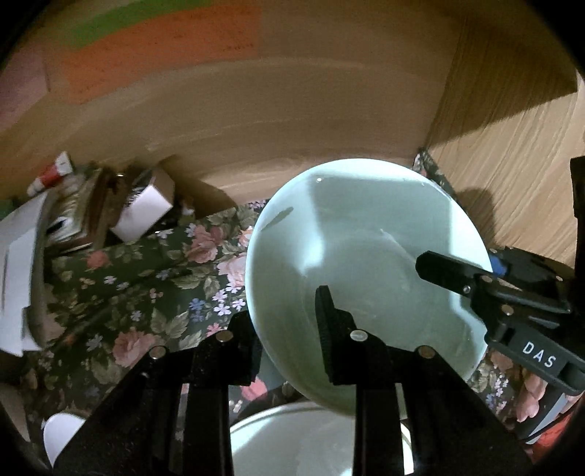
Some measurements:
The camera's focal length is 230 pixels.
Query: The point at (410, 171) — depth? (in mm)
Result: It's 131 millimetres away.
Query: how far apart the point at (467, 319) and the point at (376, 89)
(in mm)
Result: Roughly 291 millimetres.
Query: The point at (223, 293) and the point at (474, 170): which is further from the camera?
Result: My answer is the point at (474, 170).
Query: Estimate depth: the point at (428, 347). (in mm)
Result: 63 millimetres from the camera.
Query: What's the depth to the point at (376, 89)? (in mm)
Result: 244 millimetres, roughly.
Query: Checking: how far is the point at (467, 319) from my camera right now? (in mm)
Result: The point at (467, 319) sits about 101 millimetres away.
Query: Not the pixel distance, the real one: how far is the point at (227, 106) from the point at (428, 347)? (in mm)
Result: Estimated: 263 millimetres.
Query: Estimate how far from the lens the point at (227, 106) is. (in mm)
Result: Around 209 millimetres.
